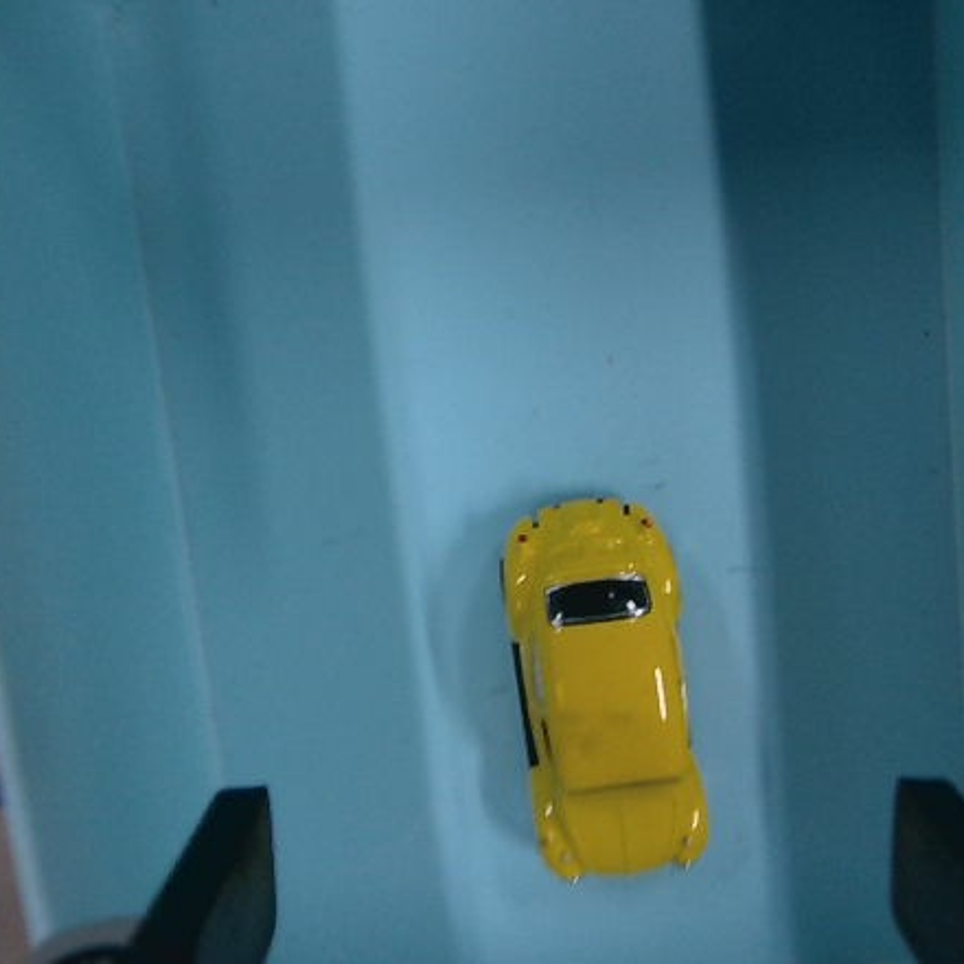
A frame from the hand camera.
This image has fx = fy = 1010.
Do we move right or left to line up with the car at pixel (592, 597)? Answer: Right.
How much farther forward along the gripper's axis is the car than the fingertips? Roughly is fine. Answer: 4 inches.
